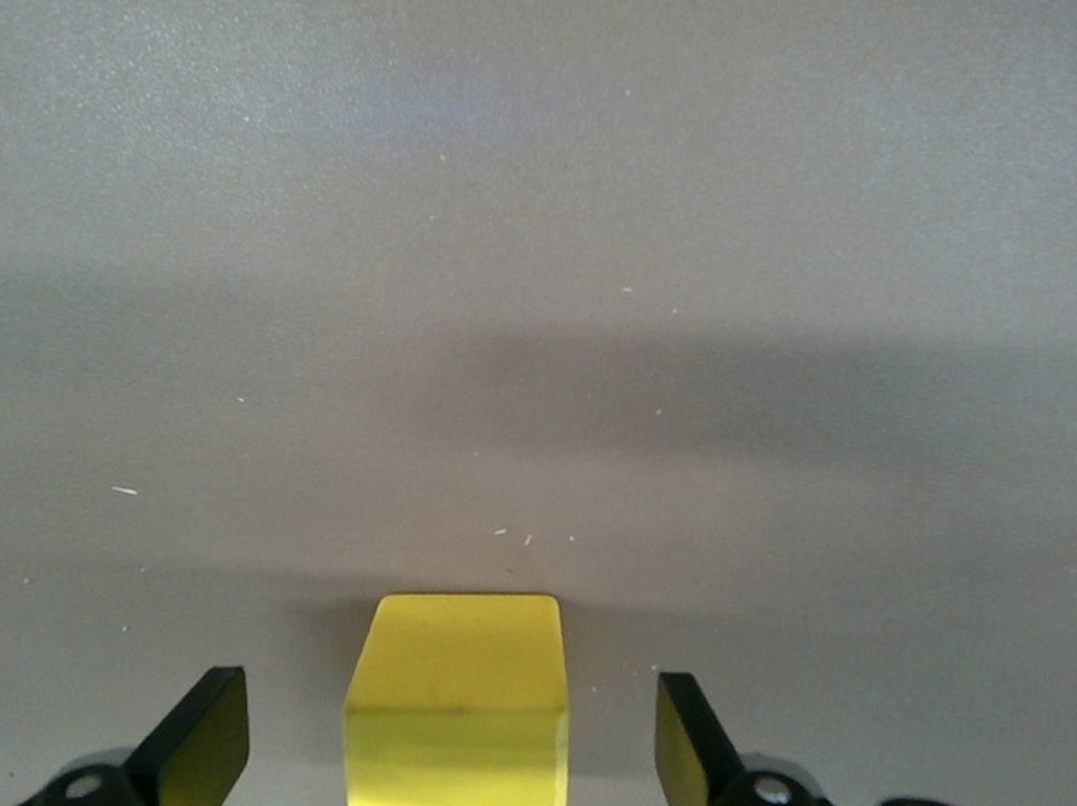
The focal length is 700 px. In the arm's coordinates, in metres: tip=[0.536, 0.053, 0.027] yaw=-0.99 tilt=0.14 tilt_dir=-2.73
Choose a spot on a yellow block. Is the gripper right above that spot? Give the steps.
Yellow block: pixel (457, 695)
Spot straight below the gripper: (458, 689)
Error right in the image ≈ 0.001 m
Error up in the image ≈ 0.005 m
Image right, in the arm's axes = (cos(yaw), sin(yaw)) = (cos(-0.99), sin(-0.99)) = (0.549, -0.836)
Image up, in the arm's axes = (-sin(yaw), cos(yaw)) = (0.836, 0.549)
Move = error right * image right + error up * image up = 0.001 * (0.549, -0.836) + 0.005 * (0.836, 0.549) = (0.005, 0.002) m
Goal = tip + move = (0.536, 0.053) + (0.005, 0.002) = (0.541, 0.055) m
Length of the move = sqrt(0.005^2 + 0.002^2) = 0.005 m
Lined up (within 0.02 m)? 0.005 < 0.02, so yes
